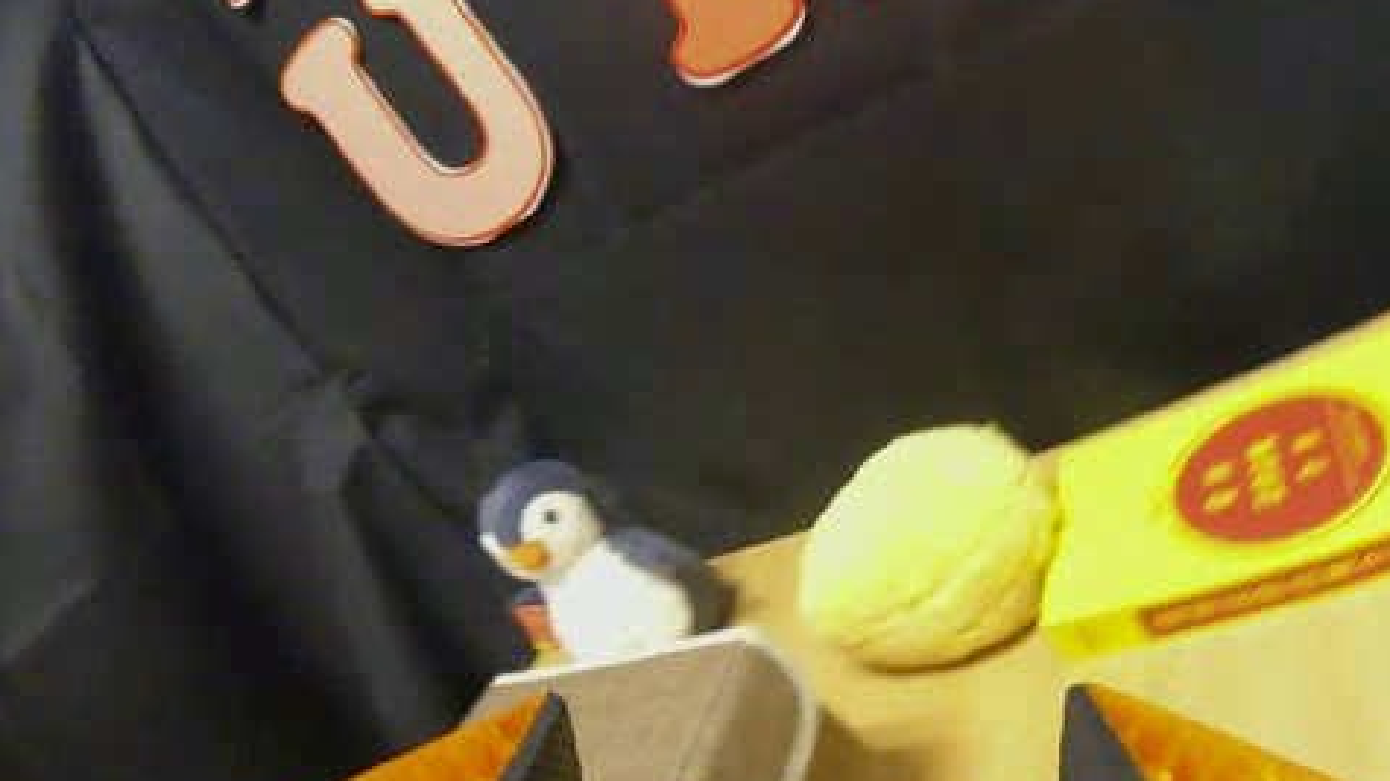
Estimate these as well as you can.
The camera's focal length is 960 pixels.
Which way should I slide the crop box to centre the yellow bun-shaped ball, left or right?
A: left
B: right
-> B
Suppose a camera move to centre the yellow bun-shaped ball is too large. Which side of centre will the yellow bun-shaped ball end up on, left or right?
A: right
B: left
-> B
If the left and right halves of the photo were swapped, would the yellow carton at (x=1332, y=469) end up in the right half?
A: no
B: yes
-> A
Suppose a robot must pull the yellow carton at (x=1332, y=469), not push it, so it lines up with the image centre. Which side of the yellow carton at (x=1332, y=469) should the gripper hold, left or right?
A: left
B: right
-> A
